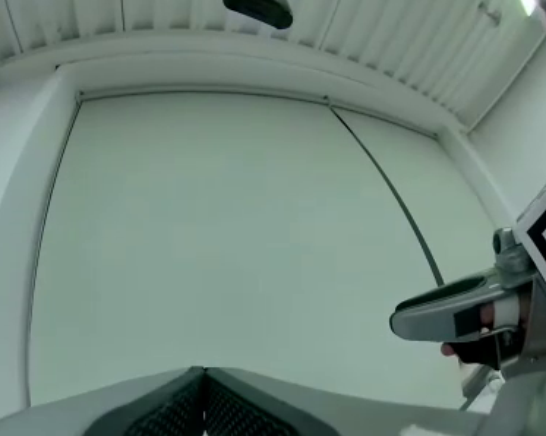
- the depth at the spot at pixel (132, 325)? (Unit: inches) Roughly is fine. Answer in a sentence.
- The distance from the camera to the spot at pixel (132, 325) is 18 inches.
- Could you tell me how far apart the spot at pixel (123, 142) and the spot at pixel (132, 325) really are? (Unit: inches) Roughly is fine. Answer in a sentence.
- distance from the spot at pixel (123, 142) to the spot at pixel (132, 325) is roughly 32 inches
- the depth at the spot at pixel (356, 228)? (Unit: inches) Roughly is fine. Answer in a sentence.
- From the viewpoint of this photo, the spot at pixel (356, 228) is 40 inches away.
- How much distance lies between the spot at pixel (393, 166) and the spot at pixel (0, 338), point to point? (Unit: inches) Roughly is fine. Answer in a sentence.
- The Euclidean distance from the spot at pixel (393, 166) to the spot at pixel (0, 338) measures 80 inches.
- Which one is less deep in the scene, the spot at pixel (123, 142) or the spot at pixel (129, 103)? Answer in a sentence.
- Comparing the spot at pixel (123, 142) and the spot at pixel (129, 103), the smaller distance from the camera belongs to the spot at pixel (123, 142).
- Distance, the spot at pixel (356, 228) to the spot at pixel (98, 294)? (Unit: inches) Roughly is fine. Answer in a sentence.
- From the spot at pixel (356, 228) to the spot at pixel (98, 294) it is 40 inches.
- Could you check if the spot at pixel (393, 166) is closer to the camera than 30 inches? True or false?
- false
